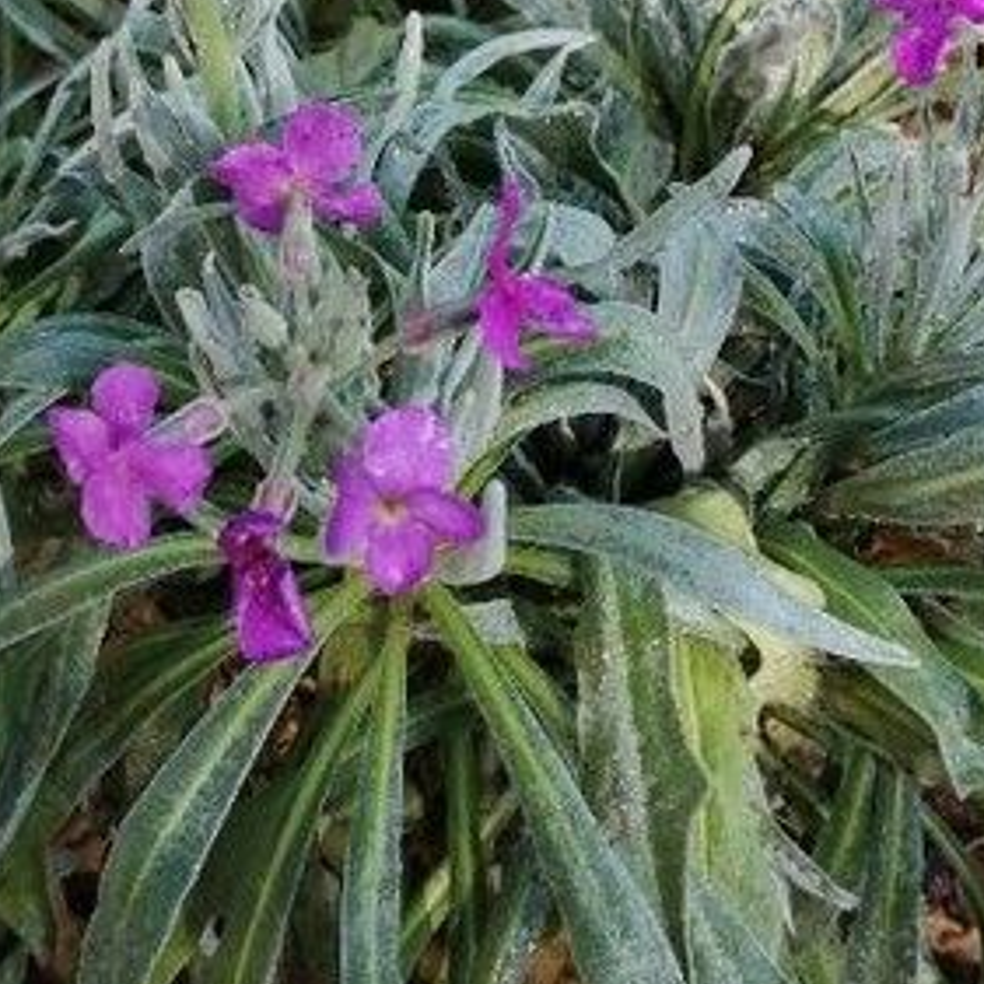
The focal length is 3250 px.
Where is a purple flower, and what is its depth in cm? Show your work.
Location: (397, 499)
Edges: (383, 593), (418, 407)
Apparent span = √((418 - 383)² + (593 - 407)²) = 189 px
Physical span ≈ 2.4 cm
Depth = focal length · physical span / apparent span = 3250 · 2.4 / 189 = 41.3 cm
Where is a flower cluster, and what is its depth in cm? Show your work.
Location: (386, 446)
Edges: (232, 621), (513, 180)
Apparent span = √((513 - 232)² + (621 - 180)²) = 523 px
Physical span ≈ 6.7 cm
Depth = focal length · physical span / apparent span = 3250 · 6.7 / 523 = 41.6 cm
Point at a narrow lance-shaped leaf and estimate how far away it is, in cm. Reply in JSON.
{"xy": [604, 915], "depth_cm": 46.1}
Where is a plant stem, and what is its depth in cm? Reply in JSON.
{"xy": [215, 54], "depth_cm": 49.3}
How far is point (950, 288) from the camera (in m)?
0.522
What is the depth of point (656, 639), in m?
0.483
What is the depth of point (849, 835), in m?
0.514
